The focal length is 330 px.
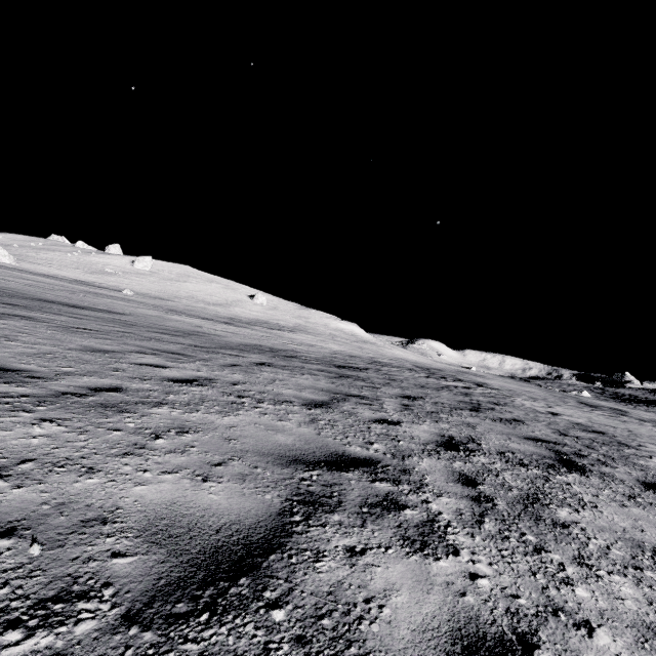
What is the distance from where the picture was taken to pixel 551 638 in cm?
153

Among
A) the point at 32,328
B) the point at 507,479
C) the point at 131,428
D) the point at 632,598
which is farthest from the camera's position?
the point at 32,328

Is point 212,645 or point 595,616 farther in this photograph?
point 595,616

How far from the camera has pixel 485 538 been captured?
231cm

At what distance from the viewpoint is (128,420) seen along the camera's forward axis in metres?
2.99

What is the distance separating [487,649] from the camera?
139cm

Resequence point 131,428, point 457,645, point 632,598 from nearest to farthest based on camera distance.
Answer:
point 457,645 → point 632,598 → point 131,428

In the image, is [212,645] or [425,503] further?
[425,503]

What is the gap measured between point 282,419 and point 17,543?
290 centimetres

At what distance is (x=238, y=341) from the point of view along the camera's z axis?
15.1 metres

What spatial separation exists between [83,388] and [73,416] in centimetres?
97

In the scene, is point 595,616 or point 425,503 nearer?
point 595,616

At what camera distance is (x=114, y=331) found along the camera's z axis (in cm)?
917

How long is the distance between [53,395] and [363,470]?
3.10 meters

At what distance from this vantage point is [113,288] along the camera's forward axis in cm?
4425

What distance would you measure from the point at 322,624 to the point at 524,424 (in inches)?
355

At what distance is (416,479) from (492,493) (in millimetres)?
788

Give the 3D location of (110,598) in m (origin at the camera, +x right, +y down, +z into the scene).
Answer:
(-0.82, 1.02, 1.24)

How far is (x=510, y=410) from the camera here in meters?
11.4

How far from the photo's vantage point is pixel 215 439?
119 inches

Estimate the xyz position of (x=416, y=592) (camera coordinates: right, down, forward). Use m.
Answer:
(0.44, 1.31, 1.63)

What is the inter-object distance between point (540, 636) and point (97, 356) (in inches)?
250

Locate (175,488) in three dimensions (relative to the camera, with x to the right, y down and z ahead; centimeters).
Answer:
(-96, 101, 207)
